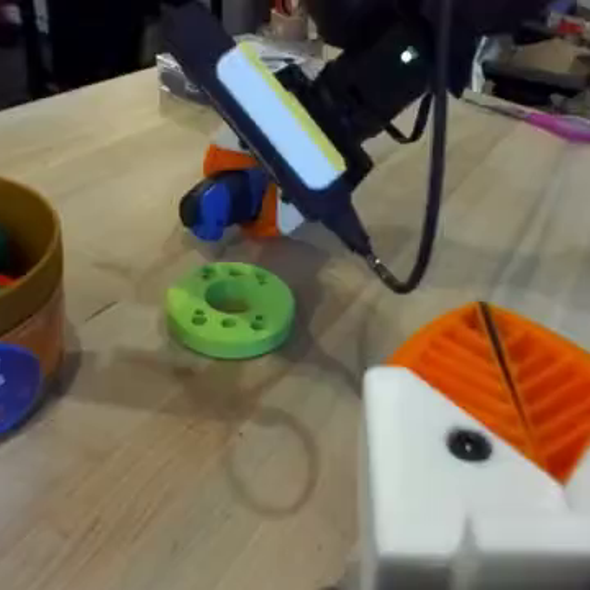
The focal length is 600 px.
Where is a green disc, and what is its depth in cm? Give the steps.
Location: (230, 302)
Edge pixels: (166, 310), (294, 310)
Apparent size = 294 - 166 = 128 px
True size ≈ 8.5 cm
Distance = focal length × true size / apparent size = 600 × 8.5 / 128 = 39.8 cm
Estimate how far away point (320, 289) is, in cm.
46.9
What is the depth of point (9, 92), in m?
2.533
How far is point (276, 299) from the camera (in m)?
0.419
